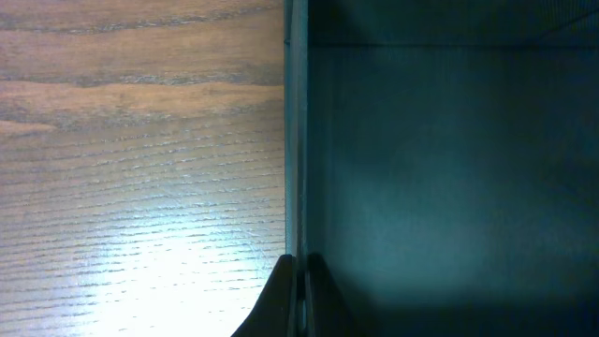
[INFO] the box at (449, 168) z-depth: 16.0 centimeters.
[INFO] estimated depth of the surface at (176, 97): 15.4 centimeters.
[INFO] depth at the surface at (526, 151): 15.9 centimeters.
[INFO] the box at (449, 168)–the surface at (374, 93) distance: 5.7 centimeters.
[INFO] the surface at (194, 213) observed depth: 15.8 centimeters.
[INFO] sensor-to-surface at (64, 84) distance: 15.1 centimeters.
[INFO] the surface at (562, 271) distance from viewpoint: 16.4 centimeters.
